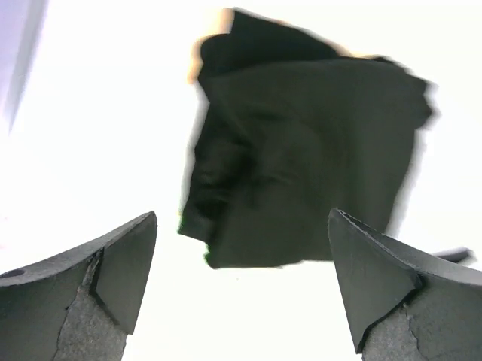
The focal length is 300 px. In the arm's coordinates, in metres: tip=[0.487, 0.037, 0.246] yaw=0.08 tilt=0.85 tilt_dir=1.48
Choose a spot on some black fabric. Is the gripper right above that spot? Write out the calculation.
Black fabric: at (306, 134)
Where the gripper would land: (214, 192)
Offset right in the image ≈ 0.095 m
Offset up in the image ≈ 0.060 m
Image right, in the arm's axes = (cos(yaw), sin(yaw)) = (cos(0.08), sin(0.08)) = (0.997, 0.080)
Image up, in the arm's axes = (-sin(yaw), cos(yaw)) = (-0.080, 0.997)
Move = offset right × image right + offset up × image up = 0.095 × (0.997, 0.080) + 0.060 × (-0.080, 0.997) = (0.090, 0.067) m
New position = tip + move = (0.487, 0.037) + (0.090, 0.067) = (0.577, 0.104) m
Distance to move = √(0.090² + 0.067²) = 0.112 m
Lined up (within 0.02 m)? 0.112 ≥ 0.02, so no
